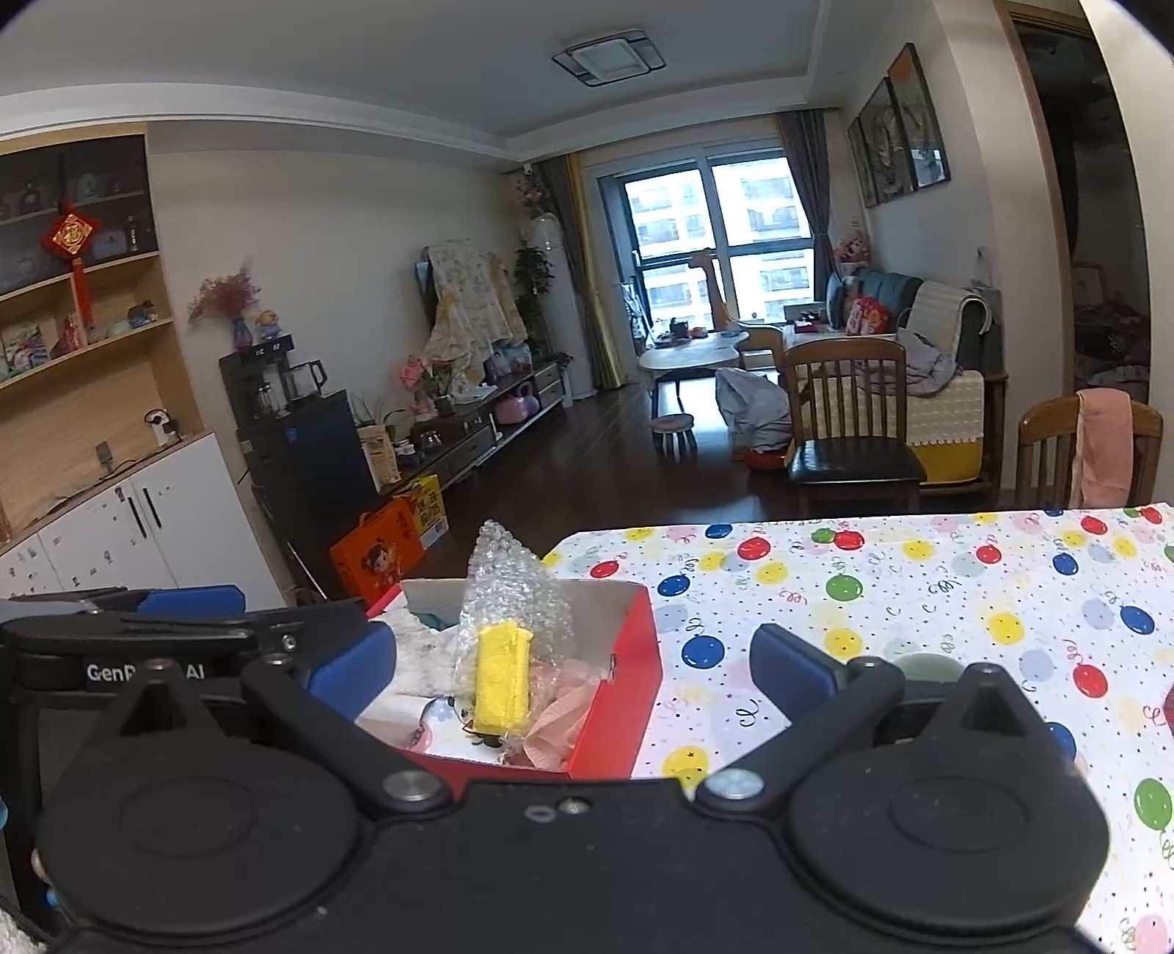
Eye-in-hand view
Q: gripper aperture needed for the yellow cloth at pixel [503, 643]?
(A) 0.028 m
(B) 0.056 m
(C) 0.040 m
A: C
